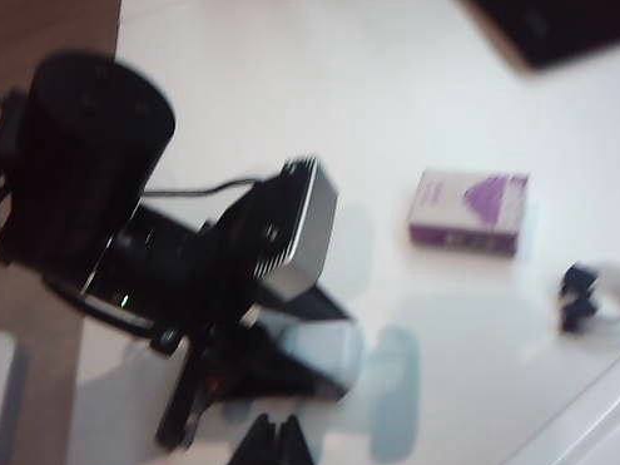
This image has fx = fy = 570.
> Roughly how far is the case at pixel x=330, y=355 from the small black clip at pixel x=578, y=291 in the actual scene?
About 155 mm.
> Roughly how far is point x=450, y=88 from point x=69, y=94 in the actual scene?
About 368 mm.
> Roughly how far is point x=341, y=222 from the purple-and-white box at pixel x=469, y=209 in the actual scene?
About 104 mm.
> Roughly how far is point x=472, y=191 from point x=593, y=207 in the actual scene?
About 86 mm.
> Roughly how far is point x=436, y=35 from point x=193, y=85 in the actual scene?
About 266 mm.
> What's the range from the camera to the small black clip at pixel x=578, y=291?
About 339 mm.
